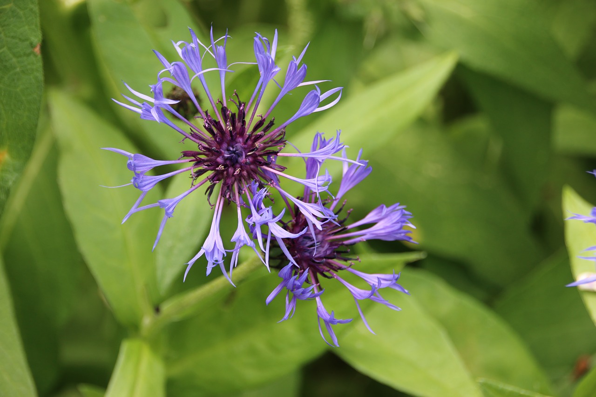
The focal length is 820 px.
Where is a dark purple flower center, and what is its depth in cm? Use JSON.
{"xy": [235, 151], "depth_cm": 18.4}
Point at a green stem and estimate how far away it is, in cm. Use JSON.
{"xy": [194, 299], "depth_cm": 19.5}
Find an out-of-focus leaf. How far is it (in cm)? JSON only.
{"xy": [257, 335], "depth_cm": 22.2}
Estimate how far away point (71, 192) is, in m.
0.223
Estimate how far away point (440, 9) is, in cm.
28.3
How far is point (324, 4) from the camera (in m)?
0.276
